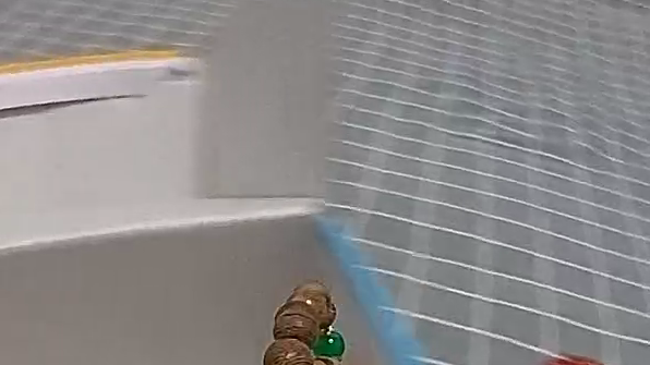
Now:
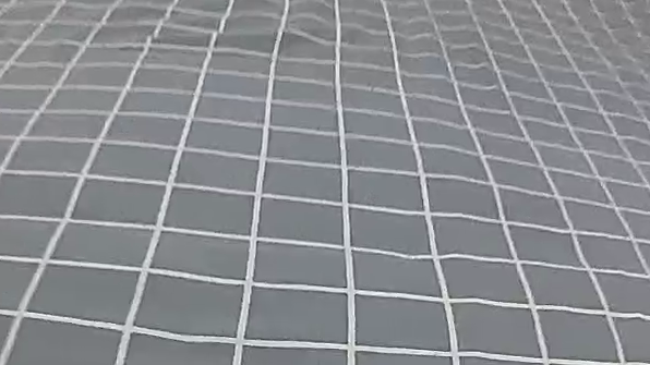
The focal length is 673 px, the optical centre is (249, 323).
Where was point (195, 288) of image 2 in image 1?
[575, 329]
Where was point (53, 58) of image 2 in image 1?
[417, 136]
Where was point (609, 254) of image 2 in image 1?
out of view
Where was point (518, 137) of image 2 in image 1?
out of view
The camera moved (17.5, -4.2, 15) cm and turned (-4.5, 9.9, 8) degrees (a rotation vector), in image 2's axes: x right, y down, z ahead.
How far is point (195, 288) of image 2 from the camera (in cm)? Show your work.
In image 1: (575, 329)
Lens distortion: too large to triangulate
Depth by eye: about 32.1 cm
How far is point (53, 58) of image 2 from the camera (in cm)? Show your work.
In image 1: (417, 136)
Lens distortion: too large to triangulate
Depth by eye: about 47.3 cm
